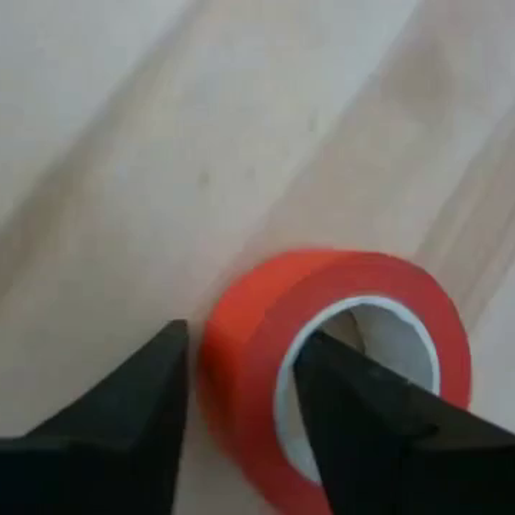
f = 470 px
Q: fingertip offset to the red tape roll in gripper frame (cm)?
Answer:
1.1 cm to the right, then 2.0 cm up, then 1.1 cm back.
